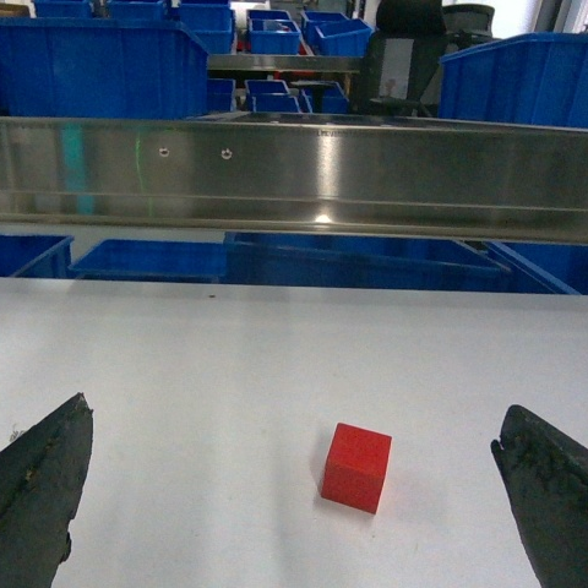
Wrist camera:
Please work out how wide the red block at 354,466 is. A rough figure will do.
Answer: 3 centimetres
